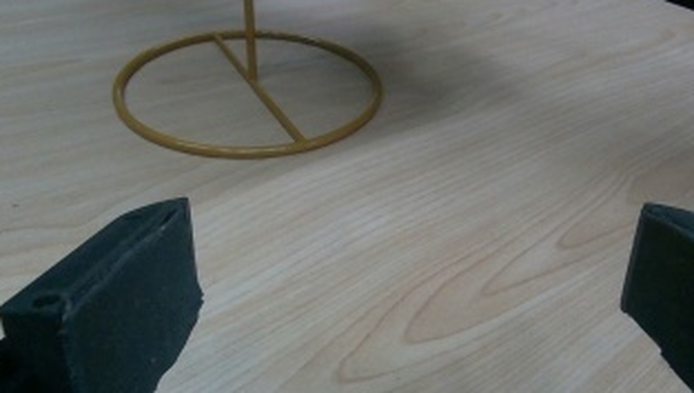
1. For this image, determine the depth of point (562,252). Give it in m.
0.208 m
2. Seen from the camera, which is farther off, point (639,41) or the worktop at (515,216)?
point (639,41)
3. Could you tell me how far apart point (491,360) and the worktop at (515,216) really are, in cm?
8.2 cm
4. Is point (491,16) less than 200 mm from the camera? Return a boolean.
false
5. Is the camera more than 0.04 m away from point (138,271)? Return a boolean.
true
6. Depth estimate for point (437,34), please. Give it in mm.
397 mm
